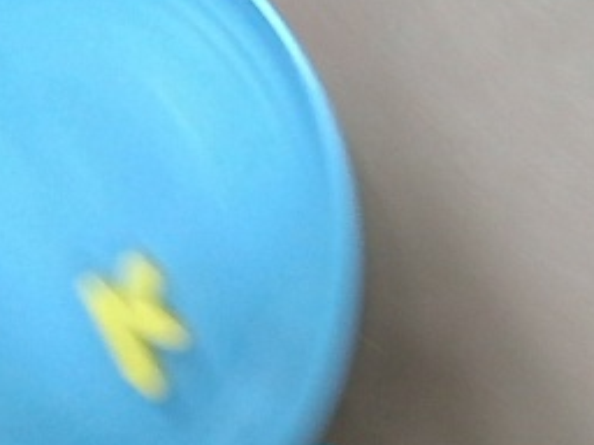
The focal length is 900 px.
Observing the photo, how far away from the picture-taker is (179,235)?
0.249 metres

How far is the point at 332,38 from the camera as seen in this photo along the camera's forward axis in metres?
0.247

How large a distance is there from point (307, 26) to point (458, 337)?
0.096 metres

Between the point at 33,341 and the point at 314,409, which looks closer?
the point at 314,409

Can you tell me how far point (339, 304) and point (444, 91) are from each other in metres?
0.066

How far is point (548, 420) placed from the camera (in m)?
0.247

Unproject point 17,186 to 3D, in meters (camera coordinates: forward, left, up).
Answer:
(0.256, 0.078, 0.010)

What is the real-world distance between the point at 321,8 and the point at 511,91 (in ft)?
0.186

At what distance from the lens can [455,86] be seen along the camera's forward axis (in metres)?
0.243

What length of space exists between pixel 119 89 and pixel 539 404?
0.475 feet

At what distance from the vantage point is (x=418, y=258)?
0.814 ft

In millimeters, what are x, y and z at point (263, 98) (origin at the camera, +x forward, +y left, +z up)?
(237, 9, 33)

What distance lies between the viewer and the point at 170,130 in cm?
24.7

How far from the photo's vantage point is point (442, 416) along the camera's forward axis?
9.88 inches

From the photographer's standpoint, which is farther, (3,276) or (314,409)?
(3,276)

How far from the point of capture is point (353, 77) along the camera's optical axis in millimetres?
247

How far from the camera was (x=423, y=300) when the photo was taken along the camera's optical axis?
0.249 metres

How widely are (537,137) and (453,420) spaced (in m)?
0.082

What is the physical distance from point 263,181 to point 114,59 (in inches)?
2.12

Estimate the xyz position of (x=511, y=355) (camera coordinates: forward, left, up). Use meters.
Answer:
(0.247, -0.059, -0.037)
